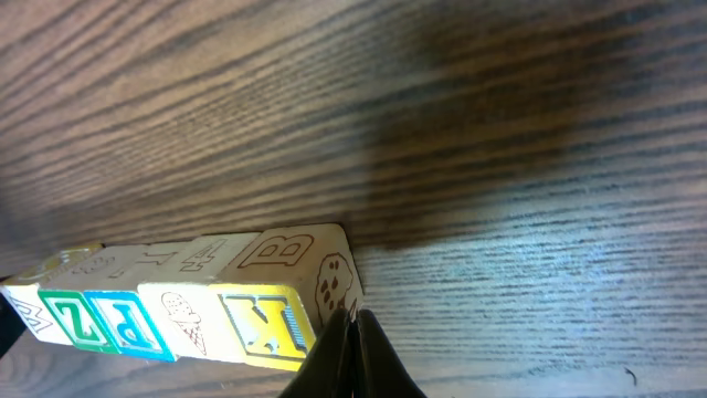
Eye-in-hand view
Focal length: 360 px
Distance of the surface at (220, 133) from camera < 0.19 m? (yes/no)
yes
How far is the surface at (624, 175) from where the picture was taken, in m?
Its depth is about 0.081 m.
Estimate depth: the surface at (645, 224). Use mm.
84 mm or so.
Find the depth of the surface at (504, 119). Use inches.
Around 3.3 in.
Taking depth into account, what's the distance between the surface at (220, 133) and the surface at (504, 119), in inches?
~3.2 in
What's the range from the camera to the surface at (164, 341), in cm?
The camera is 11.7 cm from the surface at (164, 341).
